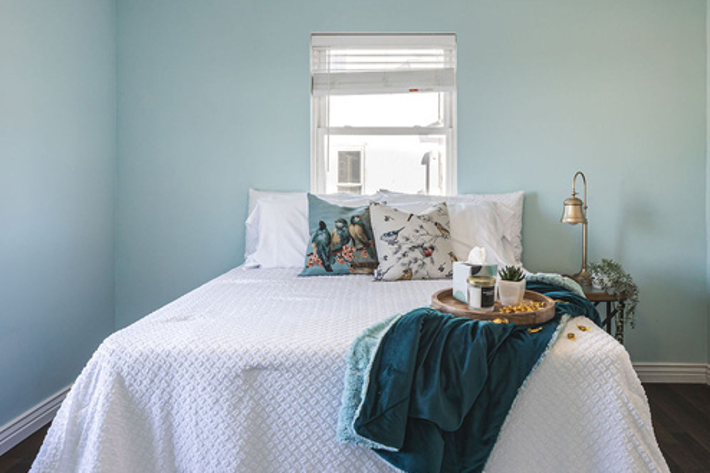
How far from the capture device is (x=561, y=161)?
3.48 metres

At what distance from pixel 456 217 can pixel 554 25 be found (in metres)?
1.36

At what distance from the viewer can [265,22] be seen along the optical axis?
11.7 feet

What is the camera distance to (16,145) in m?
2.83

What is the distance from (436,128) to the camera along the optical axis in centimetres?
360

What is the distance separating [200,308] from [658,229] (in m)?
2.70

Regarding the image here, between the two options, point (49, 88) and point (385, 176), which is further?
point (385, 176)

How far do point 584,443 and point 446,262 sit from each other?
4.45 ft

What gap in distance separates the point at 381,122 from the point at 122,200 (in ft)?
5.45

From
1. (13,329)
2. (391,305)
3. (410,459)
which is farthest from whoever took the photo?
(13,329)

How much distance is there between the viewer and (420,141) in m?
3.64

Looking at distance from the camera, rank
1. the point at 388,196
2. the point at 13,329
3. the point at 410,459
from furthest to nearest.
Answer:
1. the point at 388,196
2. the point at 13,329
3. the point at 410,459

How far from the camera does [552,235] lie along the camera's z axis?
3.51 metres

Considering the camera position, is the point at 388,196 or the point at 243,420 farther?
the point at 388,196

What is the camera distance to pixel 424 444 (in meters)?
1.70

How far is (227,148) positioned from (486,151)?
1588 millimetres

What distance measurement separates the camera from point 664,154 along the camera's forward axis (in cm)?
341

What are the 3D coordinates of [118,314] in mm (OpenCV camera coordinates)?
(-1422, 453, 3795)

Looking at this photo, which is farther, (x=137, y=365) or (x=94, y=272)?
(x=94, y=272)

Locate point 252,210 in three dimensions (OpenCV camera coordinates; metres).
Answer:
(-0.59, -0.17, 3.56)

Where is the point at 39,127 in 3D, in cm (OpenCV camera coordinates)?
(-152, -55, 299)

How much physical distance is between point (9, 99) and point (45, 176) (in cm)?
43

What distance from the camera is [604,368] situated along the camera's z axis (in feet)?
5.50
